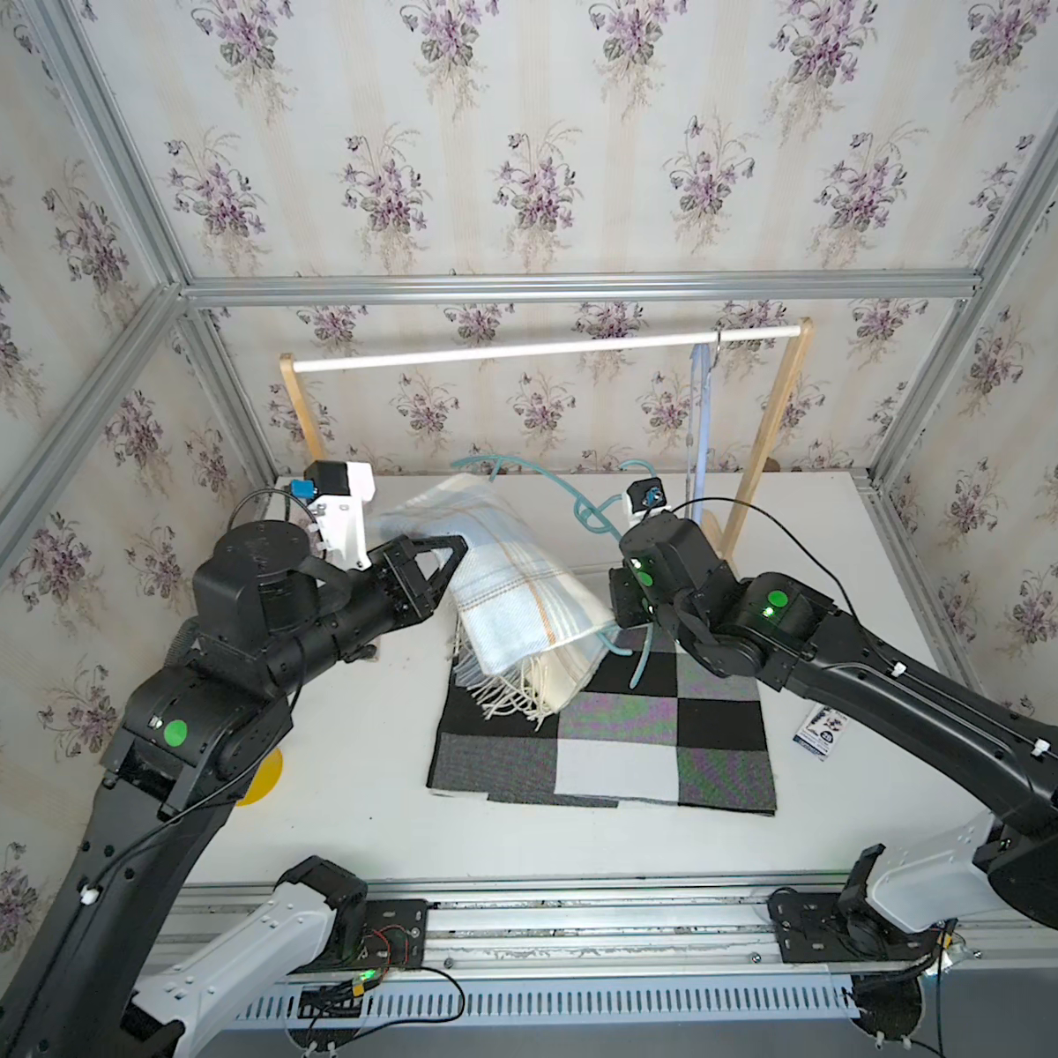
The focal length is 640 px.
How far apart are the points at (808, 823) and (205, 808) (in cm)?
74.0
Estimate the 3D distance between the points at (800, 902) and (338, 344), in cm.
104.3
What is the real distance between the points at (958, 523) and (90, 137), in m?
1.351
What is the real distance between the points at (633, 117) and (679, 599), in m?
0.655
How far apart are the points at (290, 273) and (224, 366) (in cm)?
20.2
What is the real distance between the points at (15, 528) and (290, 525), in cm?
42.9
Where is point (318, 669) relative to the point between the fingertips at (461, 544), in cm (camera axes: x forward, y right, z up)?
-12.3, -8.5, -8.8
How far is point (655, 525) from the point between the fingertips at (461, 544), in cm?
17.5
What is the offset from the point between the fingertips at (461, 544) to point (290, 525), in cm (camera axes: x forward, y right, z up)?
-16.0, -9.0, 1.5
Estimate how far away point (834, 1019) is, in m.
0.711
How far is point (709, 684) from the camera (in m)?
0.951
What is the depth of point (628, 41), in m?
0.769
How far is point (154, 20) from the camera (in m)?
0.735
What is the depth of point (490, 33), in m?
0.758
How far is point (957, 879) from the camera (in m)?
0.525
